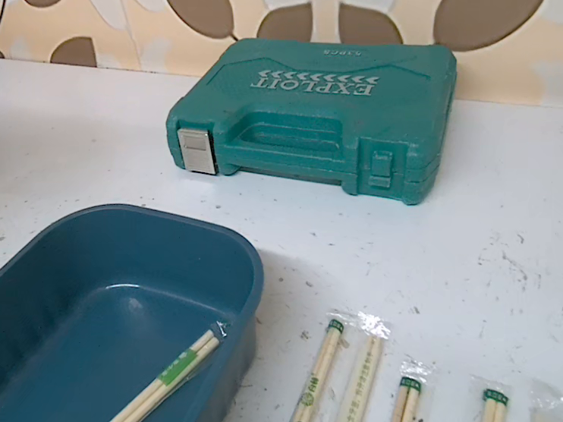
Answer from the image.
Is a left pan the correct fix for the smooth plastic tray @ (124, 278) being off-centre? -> Yes.
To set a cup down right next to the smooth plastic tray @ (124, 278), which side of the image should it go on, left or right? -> Left.
